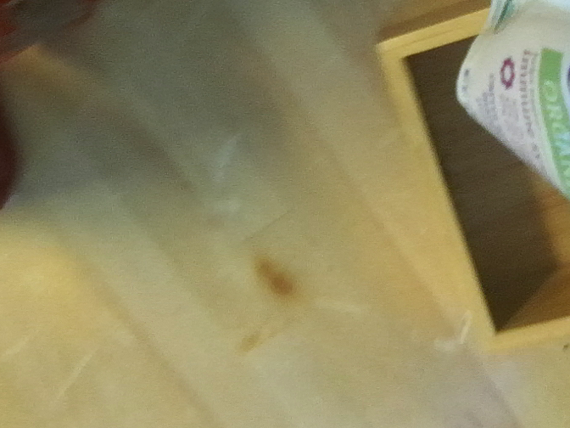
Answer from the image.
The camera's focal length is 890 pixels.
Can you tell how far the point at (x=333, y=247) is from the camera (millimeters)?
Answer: 392 millimeters
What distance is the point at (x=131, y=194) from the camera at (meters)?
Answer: 0.393 meters
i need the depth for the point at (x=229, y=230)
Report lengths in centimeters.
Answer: 39.4 centimeters
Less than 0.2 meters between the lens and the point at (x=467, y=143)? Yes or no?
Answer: no
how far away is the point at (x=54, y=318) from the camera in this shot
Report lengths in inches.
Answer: 16.2 inches
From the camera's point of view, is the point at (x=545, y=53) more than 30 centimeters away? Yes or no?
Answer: no
